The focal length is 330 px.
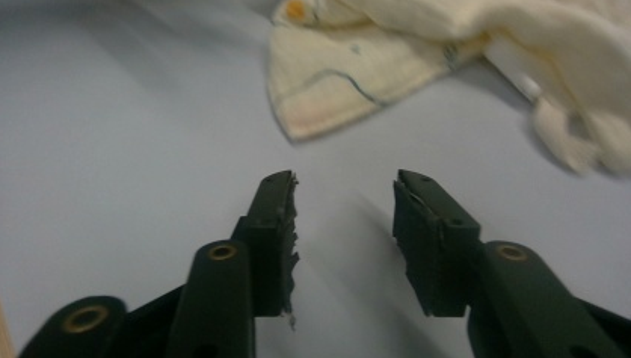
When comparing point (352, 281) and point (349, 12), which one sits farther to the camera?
point (349, 12)

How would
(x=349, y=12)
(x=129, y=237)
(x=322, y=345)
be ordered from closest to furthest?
1. (x=322, y=345)
2. (x=129, y=237)
3. (x=349, y=12)

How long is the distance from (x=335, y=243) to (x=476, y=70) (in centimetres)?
10.5

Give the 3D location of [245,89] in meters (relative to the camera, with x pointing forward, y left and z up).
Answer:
(0.161, 0.034, 0.044)

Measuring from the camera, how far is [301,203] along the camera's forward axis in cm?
12.7

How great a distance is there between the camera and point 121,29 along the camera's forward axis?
0.644 ft

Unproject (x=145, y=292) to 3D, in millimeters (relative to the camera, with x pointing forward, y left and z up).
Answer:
(116, 60, -40)

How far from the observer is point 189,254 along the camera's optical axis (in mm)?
122

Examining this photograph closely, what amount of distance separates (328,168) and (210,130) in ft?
0.192

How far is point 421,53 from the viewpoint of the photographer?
15.3 cm

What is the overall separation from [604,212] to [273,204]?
4.55 inches

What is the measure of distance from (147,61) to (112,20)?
0.174ft

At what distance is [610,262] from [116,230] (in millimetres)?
176

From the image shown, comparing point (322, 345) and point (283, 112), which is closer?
point (322, 345)

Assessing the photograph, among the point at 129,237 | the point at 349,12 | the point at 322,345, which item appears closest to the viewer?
the point at 322,345

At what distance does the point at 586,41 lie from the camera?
0.122m

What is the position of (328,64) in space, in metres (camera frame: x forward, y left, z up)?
(0.152, -0.006, 0.053)

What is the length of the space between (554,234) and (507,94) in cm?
6.4

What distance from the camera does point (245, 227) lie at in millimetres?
72

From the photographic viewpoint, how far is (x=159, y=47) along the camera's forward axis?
18.4 cm

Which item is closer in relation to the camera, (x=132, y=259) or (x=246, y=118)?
(x=132, y=259)

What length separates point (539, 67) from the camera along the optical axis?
0.460ft

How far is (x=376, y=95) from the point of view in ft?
0.482
